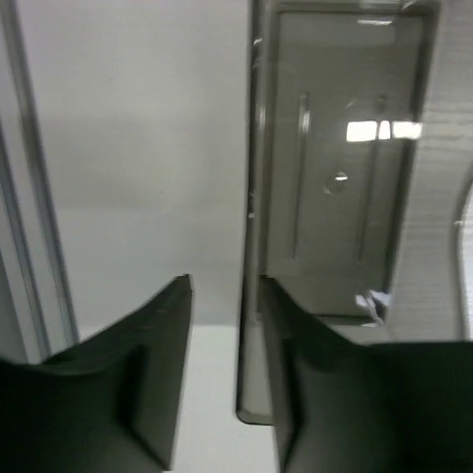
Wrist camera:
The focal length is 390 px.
Question: What's the lateral misalignment of the dark grey translucent bin @ x=336, y=197 relative to the jaws? No need to be exact. Answer in a sentence.
Answer: The side offset from the fingertips to the dark grey translucent bin @ x=336, y=197 works out to 5 centimetres right.

Question: Along the approach direction, how far is the dark grey translucent bin @ x=336, y=197 past the fingertips? No need to be exact. Answer in a sentence.
Answer: The along-axis distance from the fingertips to the dark grey translucent bin @ x=336, y=197 works out to 4 centimetres.

